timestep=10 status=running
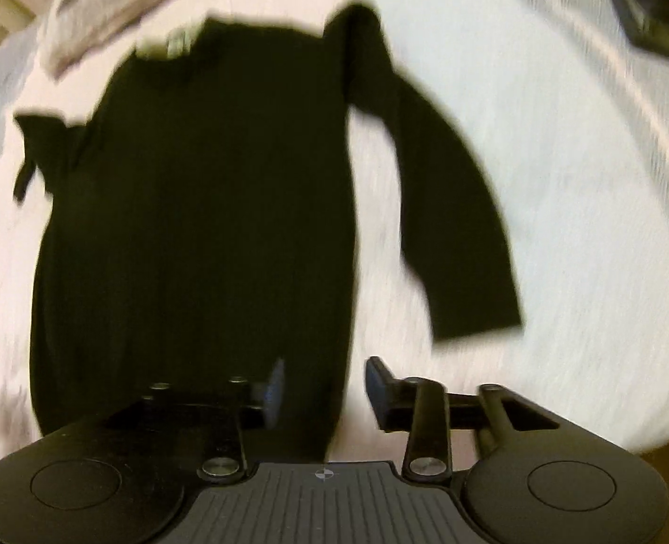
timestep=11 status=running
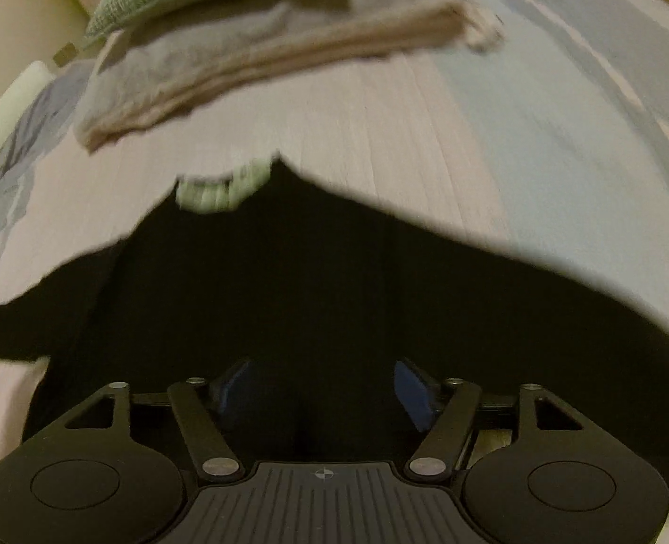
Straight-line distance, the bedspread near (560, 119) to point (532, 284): 21.2 cm.
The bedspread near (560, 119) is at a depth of 30.7 cm.
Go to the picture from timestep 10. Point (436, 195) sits 28.5 cm from the camera.
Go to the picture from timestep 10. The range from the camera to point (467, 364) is 25.3 cm.
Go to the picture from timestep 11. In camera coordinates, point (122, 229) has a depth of 39.7 cm.
